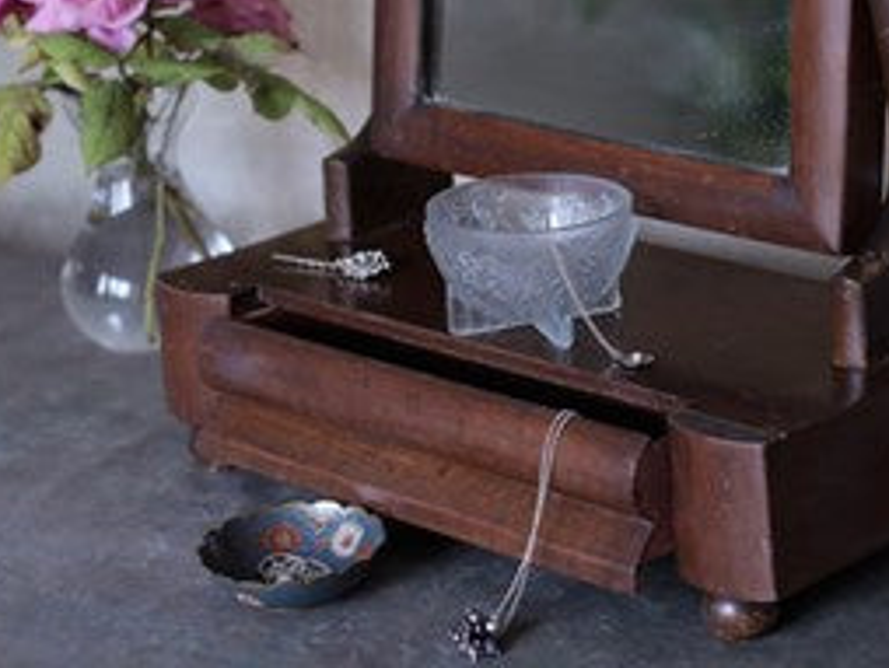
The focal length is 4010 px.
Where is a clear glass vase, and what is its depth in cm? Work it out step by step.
Position in the image: (134, 239)
Opposite edges: (99, 344), (183, 96)
Size in the image = √((183 - 99)² + (344 - 96)²) = 262 px
True size ≈ 12.2 cm
Depth = focal length × true size / size in the image = 4010 × 12.2 / 262 = 186.7 cm
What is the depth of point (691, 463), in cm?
153.7
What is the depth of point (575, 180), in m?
1.65
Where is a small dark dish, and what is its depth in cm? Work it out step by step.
Position in the image: (292, 554)
Opposite edges: (204, 564), (379, 540)
Size in the image = √((379 - 204)² + (564 - 540)²) = 177 px
True size ≈ 7.2 cm
Depth = focal length × true size / size in the image = 4010 × 7.2 / 177 = 163.1 cm
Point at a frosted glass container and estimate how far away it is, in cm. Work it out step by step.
Position in the image: (530, 250)
Opposite edges: (435, 260), (635, 232)
Size in the image = √((635 - 435)² + (260 - 232)²) = 202 px
True size ≈ 8.1 cm
Depth = focal length × true size / size in the image = 4010 × 8.1 / 202 = 160.8 cm
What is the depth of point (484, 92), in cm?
171.8
